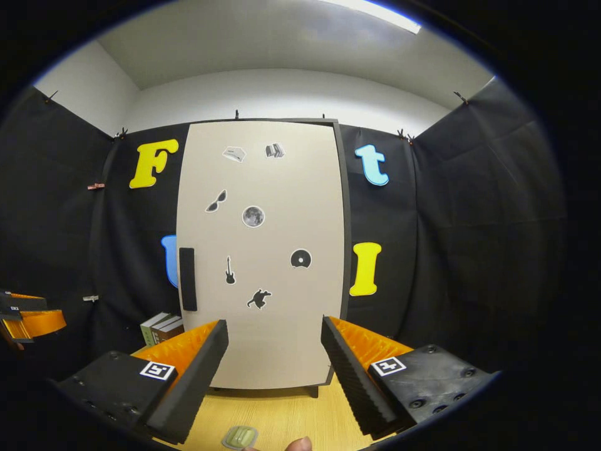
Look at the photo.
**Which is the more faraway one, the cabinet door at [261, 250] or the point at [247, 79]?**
Probably the point at [247, 79].

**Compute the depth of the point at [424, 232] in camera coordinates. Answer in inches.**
38.0 inches, roughly.

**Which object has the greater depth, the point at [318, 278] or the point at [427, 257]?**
the point at [427, 257]

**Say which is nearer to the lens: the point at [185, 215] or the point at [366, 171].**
The point at [185, 215] is in front.

